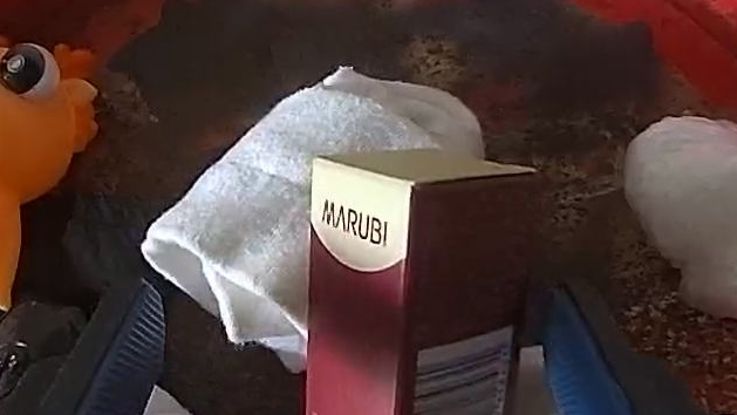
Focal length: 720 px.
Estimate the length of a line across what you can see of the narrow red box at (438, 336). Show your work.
True size ≈ 3.6 cm
Endpoints: (308, 332), (514, 339)
Apparent size = √((514 - 308)² + (339 - 332)²) = 206 px
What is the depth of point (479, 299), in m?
0.112
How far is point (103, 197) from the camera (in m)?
0.194
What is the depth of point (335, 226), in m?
0.117
